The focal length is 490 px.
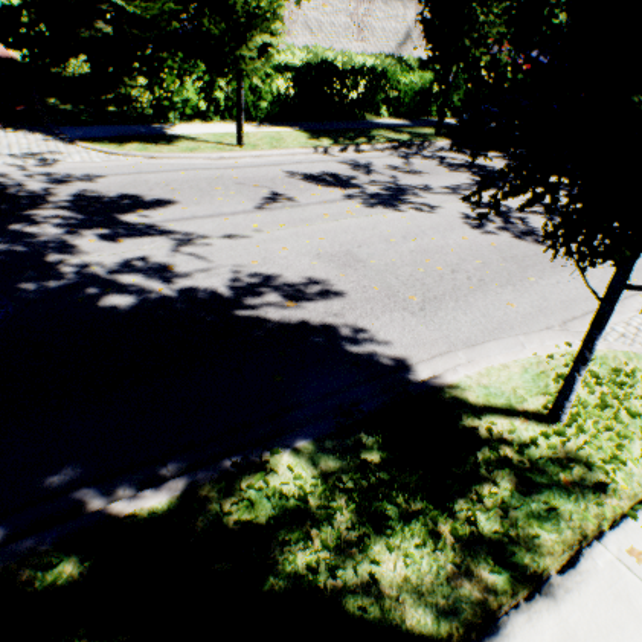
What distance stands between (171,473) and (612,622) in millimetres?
3460

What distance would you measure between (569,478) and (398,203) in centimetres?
714

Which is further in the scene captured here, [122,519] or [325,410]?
[325,410]

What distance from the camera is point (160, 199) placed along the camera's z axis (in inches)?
368

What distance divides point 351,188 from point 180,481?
824 cm

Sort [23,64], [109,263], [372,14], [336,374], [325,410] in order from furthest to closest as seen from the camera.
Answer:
1. [372,14]
2. [23,64]
3. [109,263]
4. [336,374]
5. [325,410]

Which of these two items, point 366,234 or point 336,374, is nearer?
point 336,374

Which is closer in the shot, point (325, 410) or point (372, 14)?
point (325, 410)

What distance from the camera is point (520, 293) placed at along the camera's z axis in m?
7.31

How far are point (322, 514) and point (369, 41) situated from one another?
20732 mm

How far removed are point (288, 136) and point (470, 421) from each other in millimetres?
11476

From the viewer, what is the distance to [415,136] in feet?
51.2

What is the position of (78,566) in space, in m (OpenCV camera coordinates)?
(-1.61, 1.62, 3.50)

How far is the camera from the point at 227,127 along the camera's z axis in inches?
564

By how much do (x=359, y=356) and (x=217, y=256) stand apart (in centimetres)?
305

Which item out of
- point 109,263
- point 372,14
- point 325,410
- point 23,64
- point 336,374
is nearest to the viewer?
point 325,410

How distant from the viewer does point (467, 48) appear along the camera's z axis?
13.3 m

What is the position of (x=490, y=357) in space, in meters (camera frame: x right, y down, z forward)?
(2.03, 0.42, 5.75)

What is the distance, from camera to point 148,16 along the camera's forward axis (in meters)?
13.9

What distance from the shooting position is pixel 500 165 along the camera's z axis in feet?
45.4

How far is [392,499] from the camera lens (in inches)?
157

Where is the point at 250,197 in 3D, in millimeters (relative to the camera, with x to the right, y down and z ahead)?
(-1404, -2537, 9858)

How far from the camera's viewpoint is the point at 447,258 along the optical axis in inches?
321
